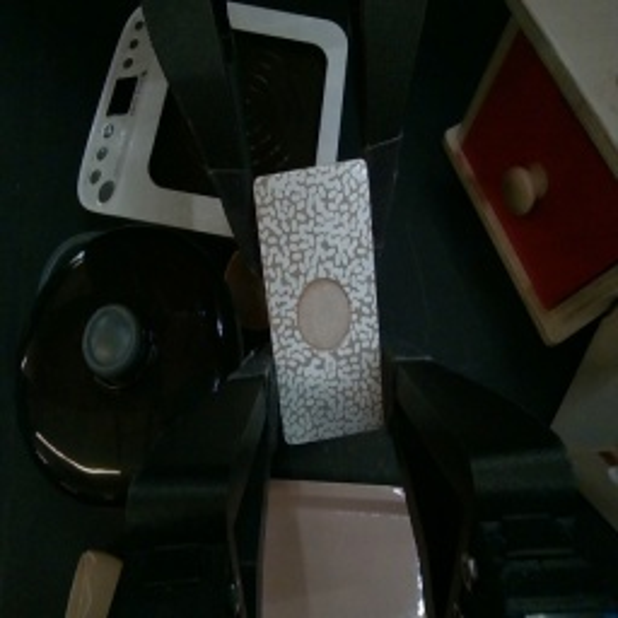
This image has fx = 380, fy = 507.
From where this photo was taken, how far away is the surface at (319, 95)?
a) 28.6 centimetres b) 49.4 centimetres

a

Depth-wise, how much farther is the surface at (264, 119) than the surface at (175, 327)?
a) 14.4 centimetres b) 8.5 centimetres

b

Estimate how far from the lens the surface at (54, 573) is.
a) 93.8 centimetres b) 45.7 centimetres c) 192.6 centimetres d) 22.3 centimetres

d

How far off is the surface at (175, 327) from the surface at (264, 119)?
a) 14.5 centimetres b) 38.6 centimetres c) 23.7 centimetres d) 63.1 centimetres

a

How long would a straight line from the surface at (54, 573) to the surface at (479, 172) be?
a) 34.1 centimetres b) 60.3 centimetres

a

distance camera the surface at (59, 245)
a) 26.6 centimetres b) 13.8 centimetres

a

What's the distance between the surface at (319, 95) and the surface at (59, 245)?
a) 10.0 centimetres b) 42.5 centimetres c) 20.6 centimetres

c

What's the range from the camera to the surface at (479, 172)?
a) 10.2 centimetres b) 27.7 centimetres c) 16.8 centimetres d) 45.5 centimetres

b

